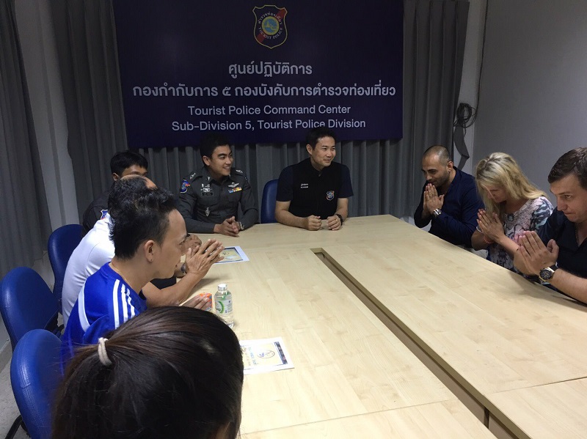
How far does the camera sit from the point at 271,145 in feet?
12.5

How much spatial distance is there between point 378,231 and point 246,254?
0.88 meters

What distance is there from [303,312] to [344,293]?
0.79 feet

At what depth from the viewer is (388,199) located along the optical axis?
417cm

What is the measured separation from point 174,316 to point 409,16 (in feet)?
12.9

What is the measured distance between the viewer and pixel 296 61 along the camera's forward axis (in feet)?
12.0

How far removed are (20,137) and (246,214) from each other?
1.58m

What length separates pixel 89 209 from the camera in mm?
2381

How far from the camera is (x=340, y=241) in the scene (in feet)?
8.38

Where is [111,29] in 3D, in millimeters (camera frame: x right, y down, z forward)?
(-1373, -1431, 3314)

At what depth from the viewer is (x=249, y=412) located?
3.57ft

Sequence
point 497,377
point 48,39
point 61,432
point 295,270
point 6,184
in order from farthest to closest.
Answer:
point 48,39, point 6,184, point 295,270, point 497,377, point 61,432

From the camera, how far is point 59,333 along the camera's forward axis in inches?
79.5

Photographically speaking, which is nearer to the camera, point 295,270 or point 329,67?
point 295,270

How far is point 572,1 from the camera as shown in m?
3.07

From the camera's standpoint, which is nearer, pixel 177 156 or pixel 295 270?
pixel 295 270

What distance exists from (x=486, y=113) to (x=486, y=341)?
326 centimetres

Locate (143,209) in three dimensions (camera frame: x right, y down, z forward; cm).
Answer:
(-45, -3, 131)

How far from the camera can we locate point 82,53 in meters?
3.30

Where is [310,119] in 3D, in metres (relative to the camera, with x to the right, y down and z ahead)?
(0.14, -0.86, 3.76)

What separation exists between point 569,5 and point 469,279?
2434 mm

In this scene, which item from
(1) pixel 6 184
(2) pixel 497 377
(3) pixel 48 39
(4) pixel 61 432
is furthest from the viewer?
(3) pixel 48 39

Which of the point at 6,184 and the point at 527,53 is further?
the point at 527,53
